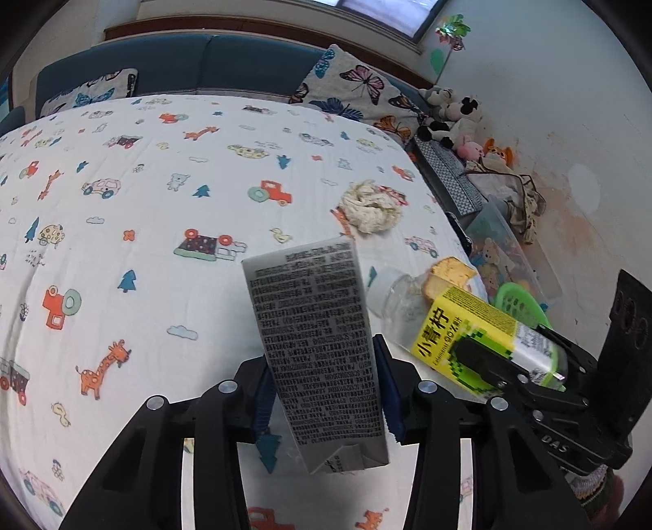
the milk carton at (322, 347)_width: 4cm.
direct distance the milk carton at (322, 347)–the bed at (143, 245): 17cm.
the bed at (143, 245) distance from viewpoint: 16cm.
